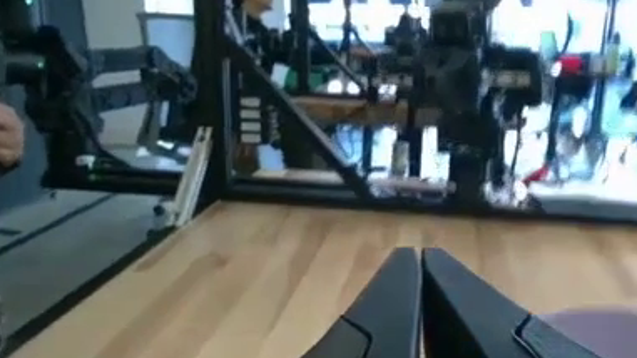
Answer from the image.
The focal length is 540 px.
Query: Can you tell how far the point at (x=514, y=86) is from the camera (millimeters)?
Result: 554 mm
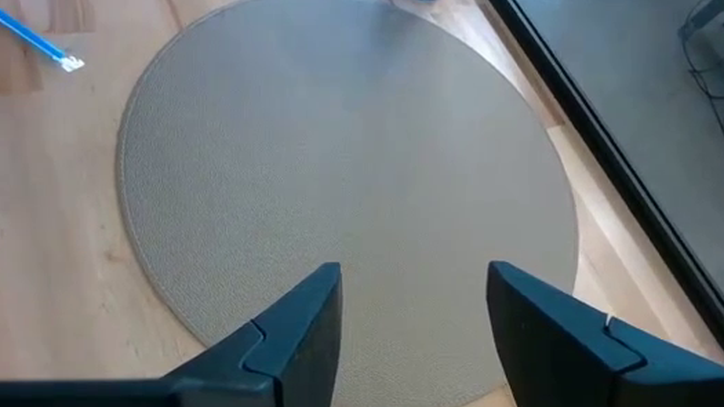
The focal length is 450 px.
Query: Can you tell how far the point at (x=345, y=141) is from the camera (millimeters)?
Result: 361 mm
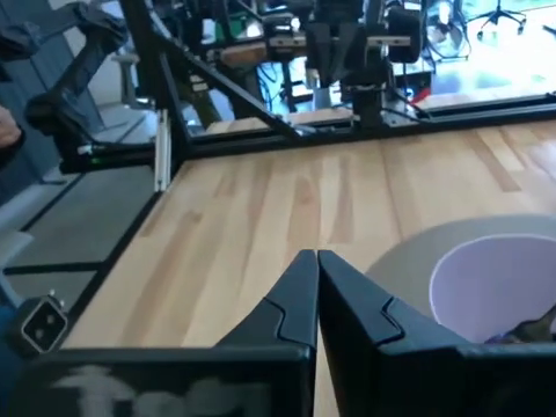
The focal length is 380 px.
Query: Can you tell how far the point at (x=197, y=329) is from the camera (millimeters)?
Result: 392 mm
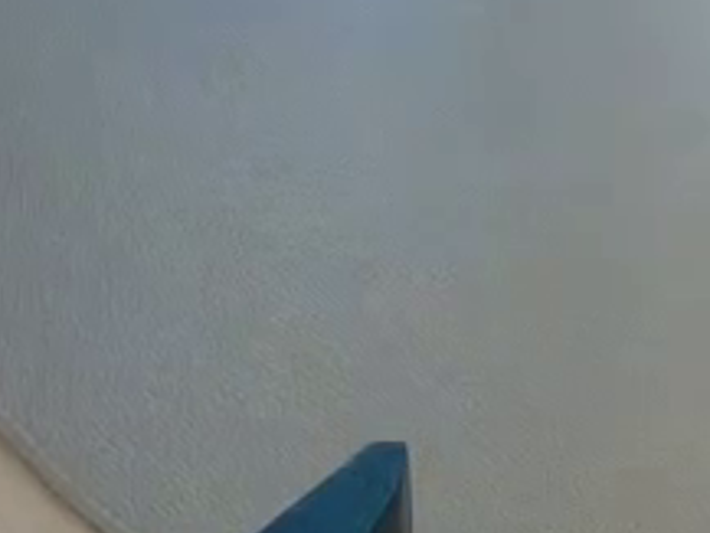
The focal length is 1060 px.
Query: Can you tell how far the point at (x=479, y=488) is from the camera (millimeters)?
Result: 259 mm
